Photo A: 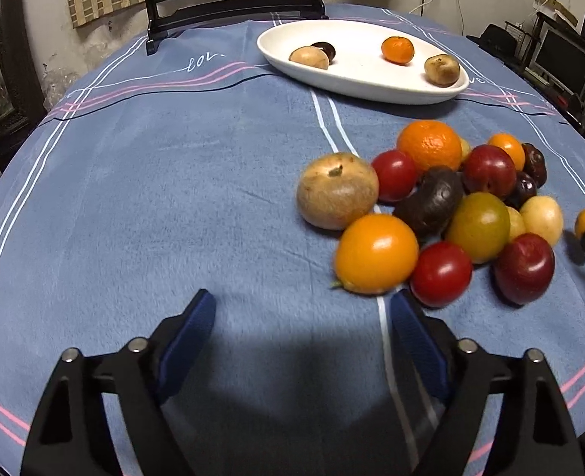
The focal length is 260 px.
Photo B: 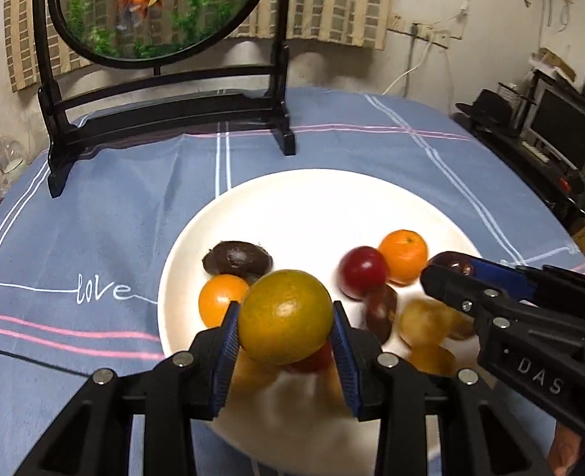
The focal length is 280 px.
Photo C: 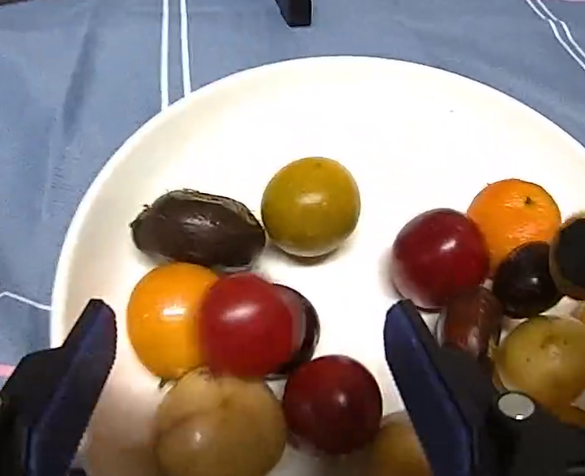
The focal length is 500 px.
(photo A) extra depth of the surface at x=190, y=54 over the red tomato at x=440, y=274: 191 mm
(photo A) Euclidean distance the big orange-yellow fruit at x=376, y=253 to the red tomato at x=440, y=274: 31 mm
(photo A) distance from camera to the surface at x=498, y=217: 107 mm
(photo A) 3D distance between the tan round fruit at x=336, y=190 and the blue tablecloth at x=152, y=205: 115 mm
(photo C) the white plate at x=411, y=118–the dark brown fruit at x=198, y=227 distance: 134 mm
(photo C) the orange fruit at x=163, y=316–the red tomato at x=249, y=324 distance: 34 mm
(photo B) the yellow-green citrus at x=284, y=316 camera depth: 95 mm
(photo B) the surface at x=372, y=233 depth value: 248 mm
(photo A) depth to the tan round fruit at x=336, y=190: 121 mm
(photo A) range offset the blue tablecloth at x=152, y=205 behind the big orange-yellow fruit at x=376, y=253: 47 mm
